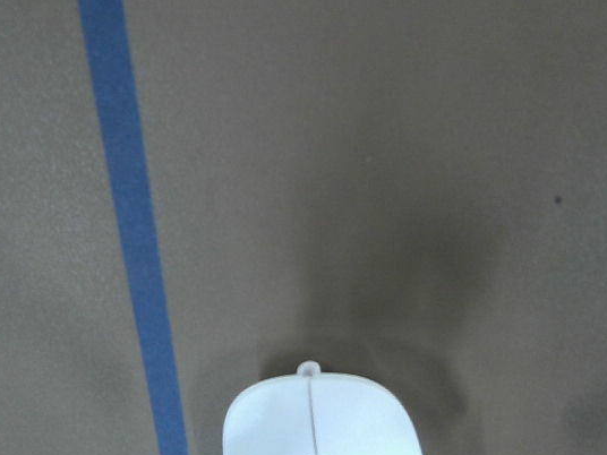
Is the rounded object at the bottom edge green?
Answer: No, it's white.
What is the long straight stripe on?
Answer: A plain greyish-brown surface
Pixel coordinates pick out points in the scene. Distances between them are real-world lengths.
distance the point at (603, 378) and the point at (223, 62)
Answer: 0.132 m
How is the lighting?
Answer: The lighting is dim, with soft shadows on the surface.
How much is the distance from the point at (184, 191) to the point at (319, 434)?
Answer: 0.074 m
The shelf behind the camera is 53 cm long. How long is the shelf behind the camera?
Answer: The shelf behind the camera is 53 cm long.
